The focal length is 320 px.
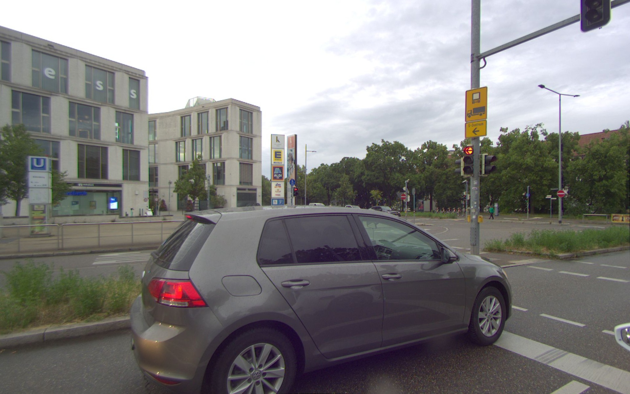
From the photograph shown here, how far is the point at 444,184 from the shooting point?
56.5 metres

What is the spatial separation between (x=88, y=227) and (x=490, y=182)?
54.1 metres

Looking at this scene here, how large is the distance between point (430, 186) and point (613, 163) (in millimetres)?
27221

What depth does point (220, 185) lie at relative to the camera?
49.0 metres

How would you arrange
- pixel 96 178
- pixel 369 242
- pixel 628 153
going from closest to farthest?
pixel 369 242 → pixel 96 178 → pixel 628 153

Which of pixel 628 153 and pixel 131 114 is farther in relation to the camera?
pixel 628 153

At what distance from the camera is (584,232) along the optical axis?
12489 mm

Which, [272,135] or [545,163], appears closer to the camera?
[272,135]

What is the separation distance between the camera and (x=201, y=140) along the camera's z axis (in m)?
51.0

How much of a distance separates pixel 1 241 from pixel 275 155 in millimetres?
28097

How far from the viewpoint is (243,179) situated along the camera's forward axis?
167ft

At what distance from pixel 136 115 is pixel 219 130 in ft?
43.9

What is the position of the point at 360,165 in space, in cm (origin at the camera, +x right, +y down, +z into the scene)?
(880, -666, 6663)

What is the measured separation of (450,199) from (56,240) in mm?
59214

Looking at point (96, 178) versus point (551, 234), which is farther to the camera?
point (96, 178)

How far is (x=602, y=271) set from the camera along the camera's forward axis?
7359 millimetres

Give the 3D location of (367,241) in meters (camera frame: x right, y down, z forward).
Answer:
(0.59, 0.48, 3.80)

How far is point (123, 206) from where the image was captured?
119 ft

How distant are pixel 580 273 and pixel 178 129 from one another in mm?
56710

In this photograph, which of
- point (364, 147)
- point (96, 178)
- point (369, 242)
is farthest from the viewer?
point (364, 147)

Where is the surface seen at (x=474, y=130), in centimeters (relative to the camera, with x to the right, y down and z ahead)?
(460, -194, 943)

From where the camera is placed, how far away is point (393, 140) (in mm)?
65490

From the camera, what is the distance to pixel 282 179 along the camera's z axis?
39.6 m
